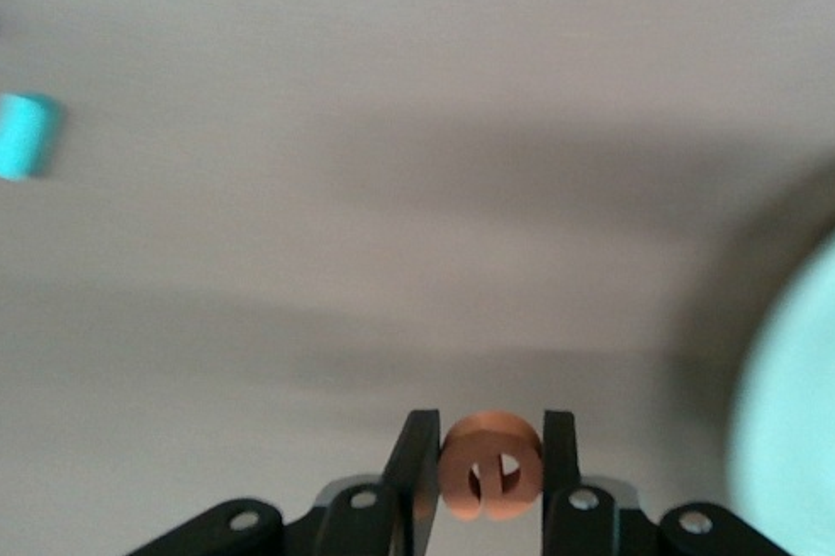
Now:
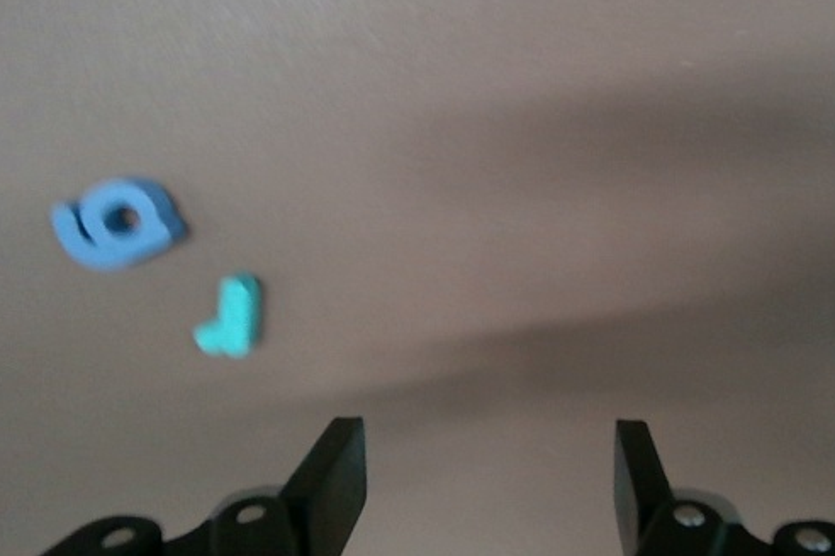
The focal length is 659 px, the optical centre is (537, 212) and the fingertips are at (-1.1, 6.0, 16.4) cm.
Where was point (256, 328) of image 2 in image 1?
[41, 158]
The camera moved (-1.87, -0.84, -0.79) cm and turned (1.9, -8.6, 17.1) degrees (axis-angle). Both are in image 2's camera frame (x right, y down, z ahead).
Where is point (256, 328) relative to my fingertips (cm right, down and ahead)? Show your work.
In image 1: (41, 158)
Lens distortion: small
Without the rotation = (41, 158) rotated by (-1.9, 8.6, -17.1) degrees = (188, 304)
Disparity in x = 188 - 256 = -68 px
Pixels from centre = 188 - 537 = -349 px
Depth = (focal length × move right - pixels from centre × move ahead) / disparity = (659 × (-1.87) - (-349) × (-0.79)) / (-68) = (-1232.33 - 275.71) / (-68) = -1508.04 / (-68) = 22.2 cm
Right of the camera = (x - centre x) × depth / focal length = (256 - 537) × 22.2 / 659 = -9.5 cm
Down from the camera = (y - centre y) × depth / focal length = (328 - 212) × 22.2 / 659 = 3.9 cm
Offset = (right, down, depth) - fingertips = (-9.5, 3.9, 22.2) - (-1.1, 6.0, 16.4) = (-8.4, -2.1, 5.8) cm
Is that point where the fingertips would close? no
